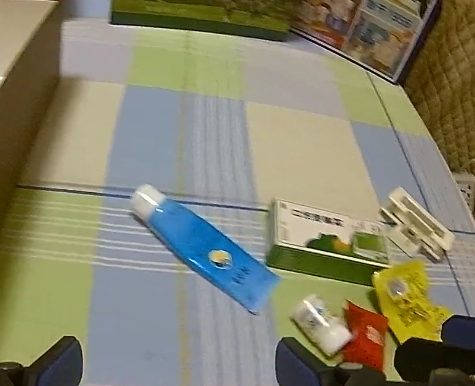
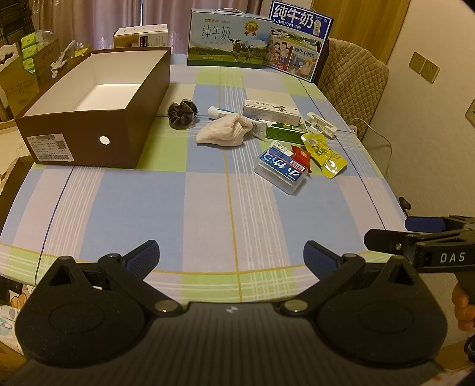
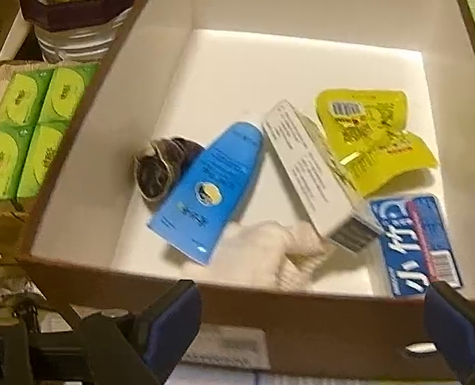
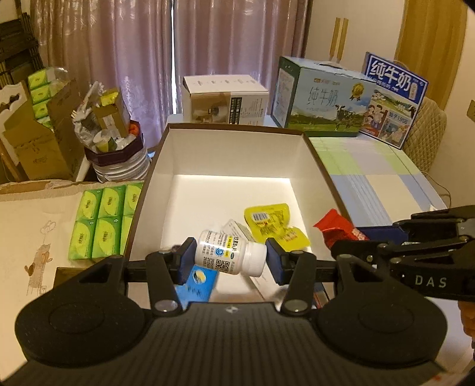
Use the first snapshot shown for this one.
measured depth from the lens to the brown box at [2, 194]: 31 cm
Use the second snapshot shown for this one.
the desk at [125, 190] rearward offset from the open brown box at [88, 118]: 6 cm
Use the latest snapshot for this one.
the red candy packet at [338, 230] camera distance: 16 cm
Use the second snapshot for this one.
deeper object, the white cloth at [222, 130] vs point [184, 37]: point [184, 37]
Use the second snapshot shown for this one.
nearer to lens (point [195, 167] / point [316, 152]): point [195, 167]
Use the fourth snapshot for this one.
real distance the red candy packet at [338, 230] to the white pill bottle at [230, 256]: 9 cm
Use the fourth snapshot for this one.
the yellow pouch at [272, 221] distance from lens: 34 cm
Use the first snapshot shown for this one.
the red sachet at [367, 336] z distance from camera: 31 cm
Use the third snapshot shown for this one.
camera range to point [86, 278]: 21 cm
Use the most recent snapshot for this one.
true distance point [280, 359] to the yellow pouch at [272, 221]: 30 cm
